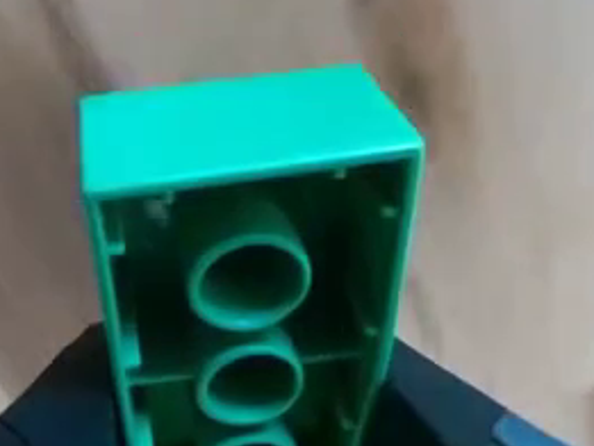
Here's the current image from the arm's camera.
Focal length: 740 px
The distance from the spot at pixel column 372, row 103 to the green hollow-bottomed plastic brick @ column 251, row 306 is 25 millimeters.
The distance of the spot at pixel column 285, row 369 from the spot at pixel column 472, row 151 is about 50 millimeters.
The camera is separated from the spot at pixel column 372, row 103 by 79 millimeters.
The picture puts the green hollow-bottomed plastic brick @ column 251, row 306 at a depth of 80 millimeters.
